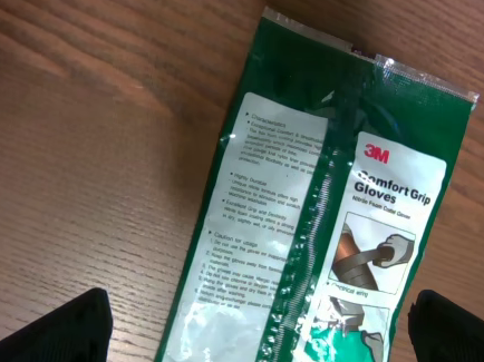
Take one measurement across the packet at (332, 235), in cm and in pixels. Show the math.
Physical size ≈ 13.5 cm
Edge pixels: (205, 193), (418, 264)
Apparent size = √((418 − 205)² + (264 − 193)²) = 225 px
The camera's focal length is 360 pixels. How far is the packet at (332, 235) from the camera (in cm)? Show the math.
Distance = focal length × physical size / apparent size = 360 × 13.5 / 225 = 21.6 cm
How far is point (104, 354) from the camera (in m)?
0.095
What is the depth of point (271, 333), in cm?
20.2
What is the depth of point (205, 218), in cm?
19.8
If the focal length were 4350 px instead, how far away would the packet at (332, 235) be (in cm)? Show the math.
Distance = focal length × physical size / apparent size = 4350 × 13.5 / 225 = 261.0 cm
